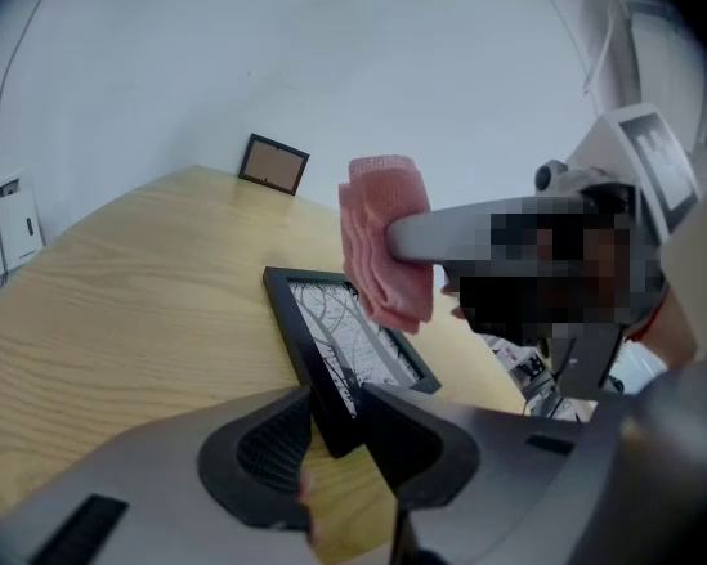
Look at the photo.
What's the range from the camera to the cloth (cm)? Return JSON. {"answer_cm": 11.4}
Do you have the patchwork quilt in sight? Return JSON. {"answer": false}
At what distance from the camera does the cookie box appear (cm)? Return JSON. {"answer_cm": null}
